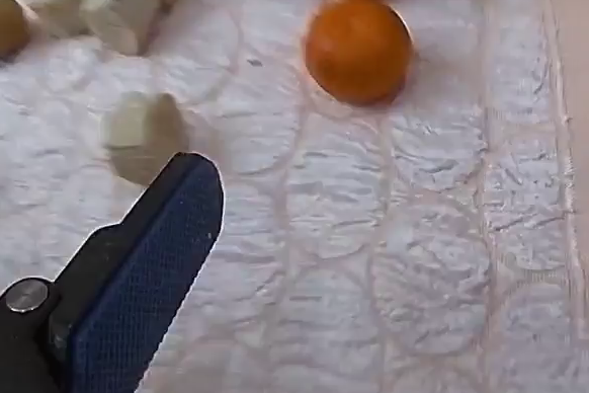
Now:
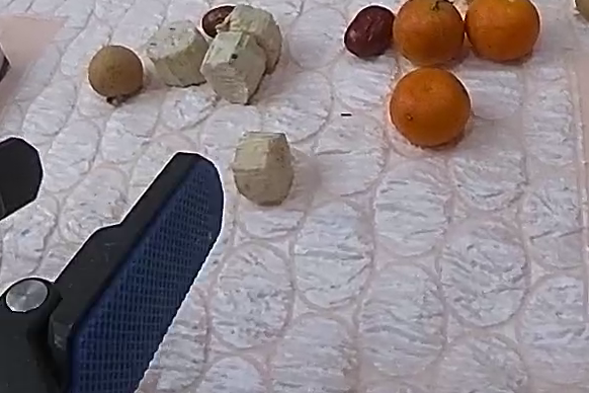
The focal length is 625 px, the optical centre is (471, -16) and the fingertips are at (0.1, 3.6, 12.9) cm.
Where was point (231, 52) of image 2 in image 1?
out of view
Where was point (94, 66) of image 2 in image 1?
out of view
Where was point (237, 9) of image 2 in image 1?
out of view
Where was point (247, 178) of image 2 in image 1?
[125, 158]
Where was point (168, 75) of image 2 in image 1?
[53, 25]
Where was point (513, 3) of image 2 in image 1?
out of view
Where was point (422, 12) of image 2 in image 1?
out of view
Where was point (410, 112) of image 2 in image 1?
[329, 58]
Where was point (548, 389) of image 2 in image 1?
out of view
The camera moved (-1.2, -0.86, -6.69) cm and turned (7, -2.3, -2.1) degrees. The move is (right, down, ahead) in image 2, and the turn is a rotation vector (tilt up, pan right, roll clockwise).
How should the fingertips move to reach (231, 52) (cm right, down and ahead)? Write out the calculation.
Match in image 1: out of view, so can't triangulate
Depth ≈ 26.5 cm
Right of the camera ≈ -10.8 cm
Down from the camera ≈ 3.1 cm
From the fingertips = (right, down, depth) - fingertips = (-10.8, 3.1, 26.5) - (0.1, 3.6, 12.9) = (-10.9, -0.5, 13.6) cm
If I closed now, would that point be between the fingertips? no
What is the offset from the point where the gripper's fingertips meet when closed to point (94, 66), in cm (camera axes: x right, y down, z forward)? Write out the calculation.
Match in image 1: out of view, so can't triangulate
Depth ≈ 26.4 cm
Right of the camera ≈ -18.4 cm
Down from the camera ≈ 4.0 cm
From the fingertips = (right, down, depth) - fingertips = (-18.4, 4.0, 26.4) - (0.1, 3.6, 12.9) = (-18.5, 0.4, 13.5) cm
If I closed now, would that point be between the fingertips? no
